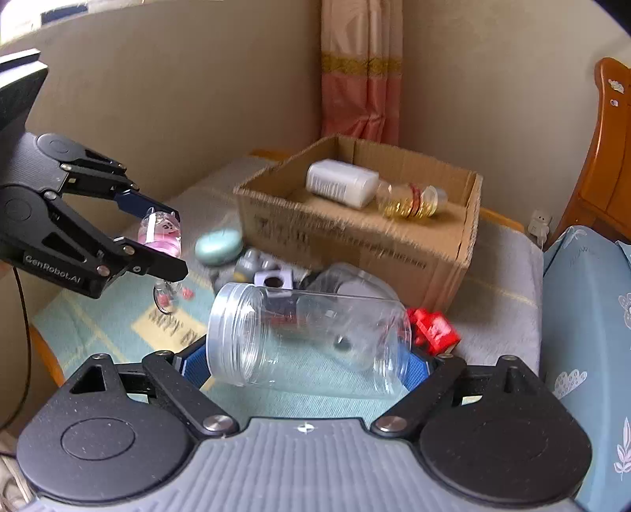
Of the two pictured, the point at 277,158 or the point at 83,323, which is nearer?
the point at 83,323

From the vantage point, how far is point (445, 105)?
2.786 feet

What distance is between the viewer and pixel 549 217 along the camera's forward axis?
32.99 inches

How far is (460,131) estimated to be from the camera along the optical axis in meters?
0.878

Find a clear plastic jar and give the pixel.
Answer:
(308, 327)

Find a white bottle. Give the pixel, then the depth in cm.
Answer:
(340,182), 36.8 cm

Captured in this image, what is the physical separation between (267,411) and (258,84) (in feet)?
2.207

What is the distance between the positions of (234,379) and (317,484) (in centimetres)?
7.8

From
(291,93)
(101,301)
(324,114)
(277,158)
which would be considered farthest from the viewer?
(324,114)

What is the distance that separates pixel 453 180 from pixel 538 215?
0.828 meters

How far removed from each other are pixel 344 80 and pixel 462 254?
25.72 inches

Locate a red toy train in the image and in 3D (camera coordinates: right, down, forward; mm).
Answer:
(434, 331), at (112, 54, 235)

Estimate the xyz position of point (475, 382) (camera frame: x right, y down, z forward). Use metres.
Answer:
(0.056, 0.037, 0.079)

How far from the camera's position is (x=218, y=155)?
58.8cm

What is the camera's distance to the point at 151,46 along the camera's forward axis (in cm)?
33.0

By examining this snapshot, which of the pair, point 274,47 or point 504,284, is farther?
point 274,47

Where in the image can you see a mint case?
(219, 242)

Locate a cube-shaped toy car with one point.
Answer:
(272, 279)

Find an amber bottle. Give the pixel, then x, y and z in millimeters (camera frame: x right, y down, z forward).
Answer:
[410,203], at (133, -84, 347)

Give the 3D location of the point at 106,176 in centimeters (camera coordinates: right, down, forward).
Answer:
(-14.3, -6.7, 16.8)

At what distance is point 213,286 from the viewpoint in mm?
310

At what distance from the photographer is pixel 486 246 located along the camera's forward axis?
36.2 centimetres

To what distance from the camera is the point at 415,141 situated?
39.48 inches
